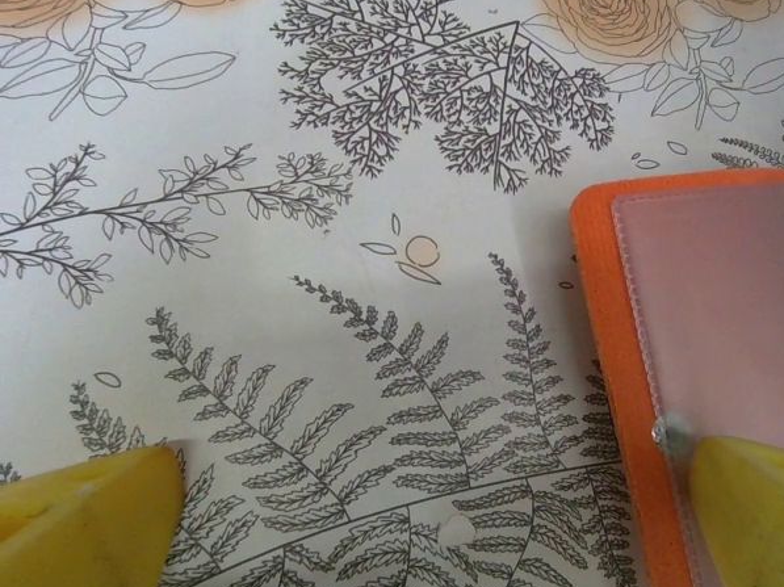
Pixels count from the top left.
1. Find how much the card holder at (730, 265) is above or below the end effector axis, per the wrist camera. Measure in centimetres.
2.8 cm up.
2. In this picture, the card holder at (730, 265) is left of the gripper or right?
Right.
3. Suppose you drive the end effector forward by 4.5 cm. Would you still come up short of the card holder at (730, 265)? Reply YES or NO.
NO.
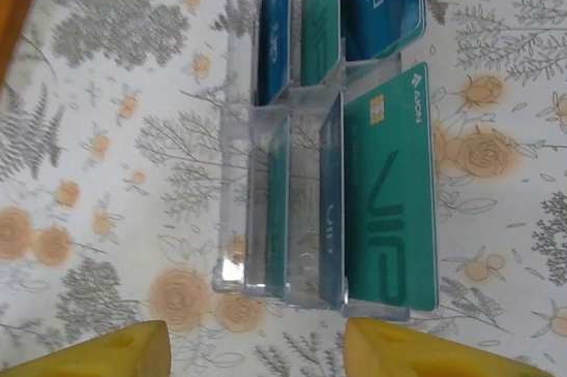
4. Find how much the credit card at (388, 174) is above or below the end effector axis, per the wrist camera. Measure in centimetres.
1.1 cm up.
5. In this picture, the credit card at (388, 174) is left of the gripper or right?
Right.
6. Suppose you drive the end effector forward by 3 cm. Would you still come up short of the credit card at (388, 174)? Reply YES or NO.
YES.
